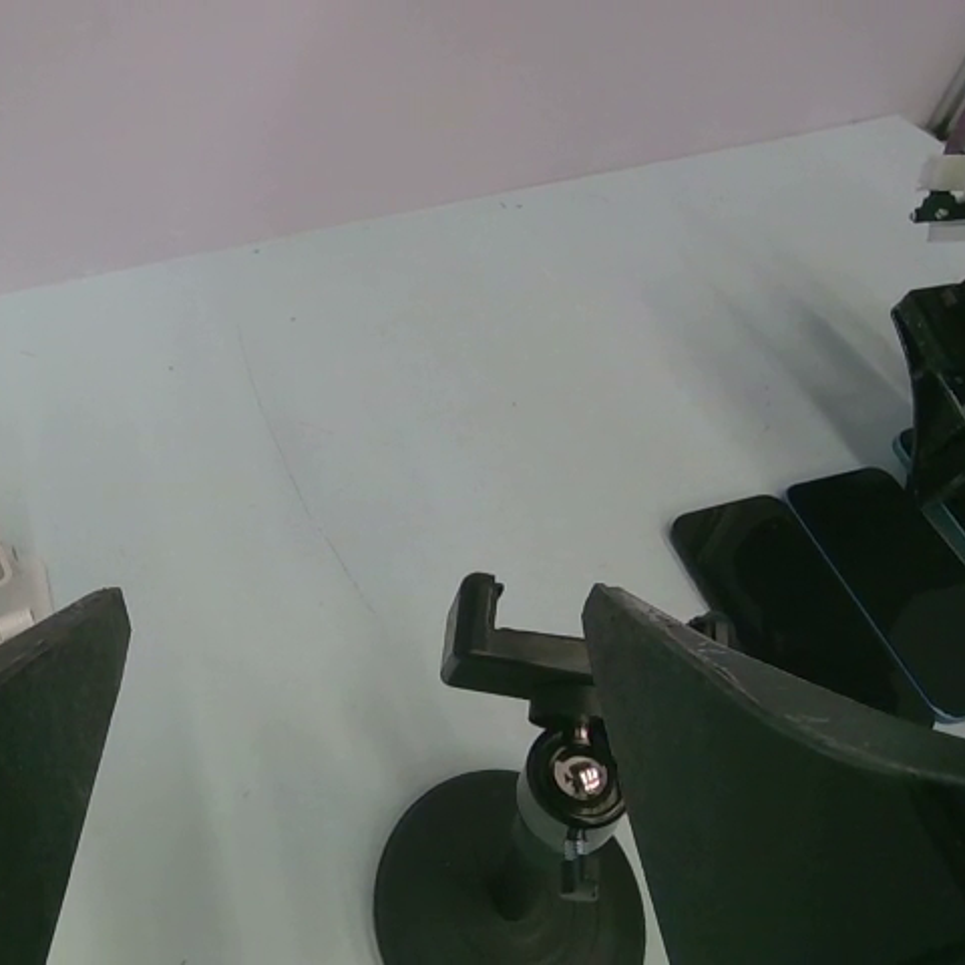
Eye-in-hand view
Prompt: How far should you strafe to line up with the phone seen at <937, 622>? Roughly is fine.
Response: 30 centimetres right.

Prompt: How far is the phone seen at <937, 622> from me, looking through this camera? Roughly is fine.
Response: I'd say 41 centimetres.

